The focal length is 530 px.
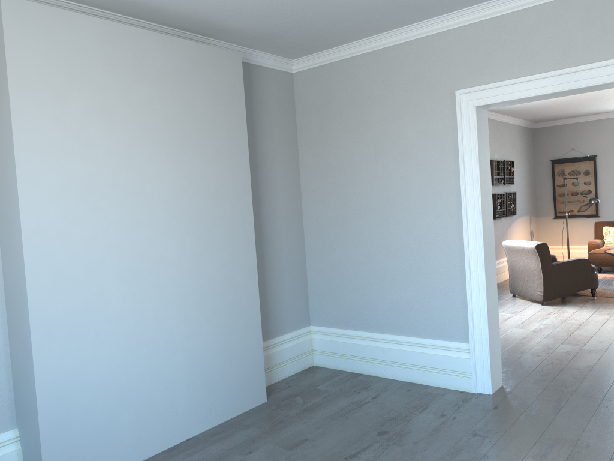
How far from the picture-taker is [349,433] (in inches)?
132

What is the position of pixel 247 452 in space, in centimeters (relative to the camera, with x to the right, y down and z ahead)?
(-35, 135, 319)

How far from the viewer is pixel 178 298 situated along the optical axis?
341 centimetres

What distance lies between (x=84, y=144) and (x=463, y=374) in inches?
119

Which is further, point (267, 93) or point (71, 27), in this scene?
point (267, 93)

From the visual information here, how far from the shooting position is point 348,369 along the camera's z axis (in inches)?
181

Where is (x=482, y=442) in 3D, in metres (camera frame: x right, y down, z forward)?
(1.03, 1.26, 3.12)

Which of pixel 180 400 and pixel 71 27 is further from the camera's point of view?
pixel 180 400

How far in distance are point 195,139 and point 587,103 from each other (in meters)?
7.10

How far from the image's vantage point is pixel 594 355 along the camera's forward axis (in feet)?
15.0

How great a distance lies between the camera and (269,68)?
14.9ft

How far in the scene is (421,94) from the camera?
4.03 metres

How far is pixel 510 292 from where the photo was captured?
24.2 feet

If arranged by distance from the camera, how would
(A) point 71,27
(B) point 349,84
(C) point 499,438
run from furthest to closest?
(B) point 349,84 → (C) point 499,438 → (A) point 71,27

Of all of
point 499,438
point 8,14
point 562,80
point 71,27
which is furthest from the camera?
point 562,80

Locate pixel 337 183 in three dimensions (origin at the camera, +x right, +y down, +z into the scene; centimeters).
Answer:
(27, -38, 457)

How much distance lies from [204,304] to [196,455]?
931mm

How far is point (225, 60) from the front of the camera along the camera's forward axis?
3.79m

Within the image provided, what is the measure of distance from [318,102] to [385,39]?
806mm

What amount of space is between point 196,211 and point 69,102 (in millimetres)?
1037

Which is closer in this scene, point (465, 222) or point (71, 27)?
point (71, 27)

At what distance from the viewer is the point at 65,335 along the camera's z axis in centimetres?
284

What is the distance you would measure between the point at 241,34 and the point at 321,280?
216 centimetres
